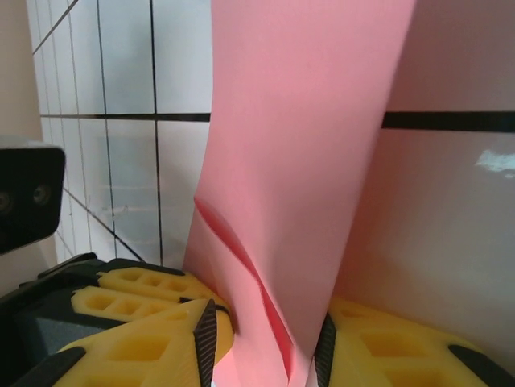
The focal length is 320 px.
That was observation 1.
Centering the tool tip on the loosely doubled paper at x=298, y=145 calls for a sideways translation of 1 cm to the right.
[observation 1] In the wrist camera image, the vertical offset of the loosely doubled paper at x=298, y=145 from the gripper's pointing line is 4 cm up.
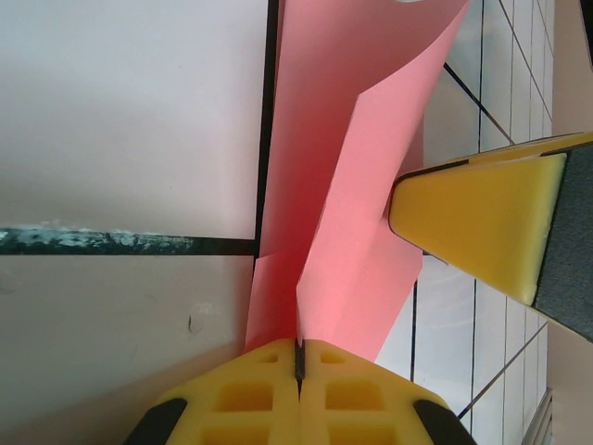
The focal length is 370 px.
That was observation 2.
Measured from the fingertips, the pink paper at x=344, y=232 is 3 cm away.
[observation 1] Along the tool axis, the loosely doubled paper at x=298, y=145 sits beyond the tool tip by 2 cm.
